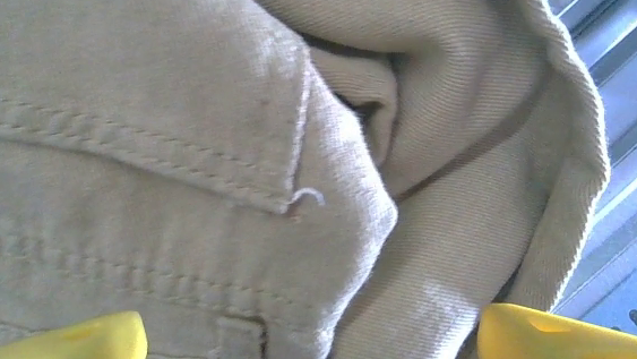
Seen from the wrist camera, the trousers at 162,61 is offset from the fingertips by 3.5 cm to the left.
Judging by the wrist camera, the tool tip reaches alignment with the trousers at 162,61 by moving up.
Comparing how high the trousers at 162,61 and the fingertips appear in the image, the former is higher.
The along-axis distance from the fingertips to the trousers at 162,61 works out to 3.7 cm.
